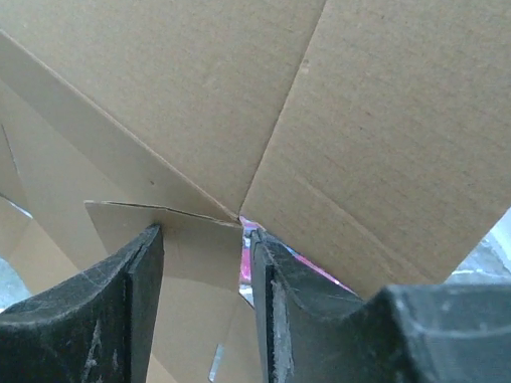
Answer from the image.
Query: Find the depth of the box near (195, 47). Give it in cm.
Result: 12 cm.
